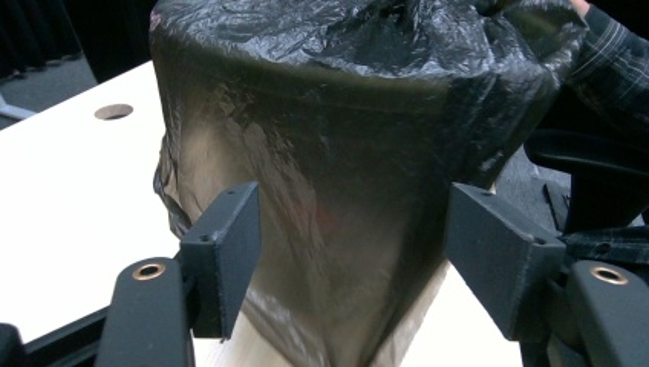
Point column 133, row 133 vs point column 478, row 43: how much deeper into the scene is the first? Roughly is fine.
around 31 centimeters
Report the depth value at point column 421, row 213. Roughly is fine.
around 11 centimeters
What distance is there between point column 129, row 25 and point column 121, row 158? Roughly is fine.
around 142 centimeters
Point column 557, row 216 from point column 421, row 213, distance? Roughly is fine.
around 160 centimeters
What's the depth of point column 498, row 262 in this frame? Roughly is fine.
around 8 centimeters
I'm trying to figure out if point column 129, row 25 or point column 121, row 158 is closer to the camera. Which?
point column 121, row 158
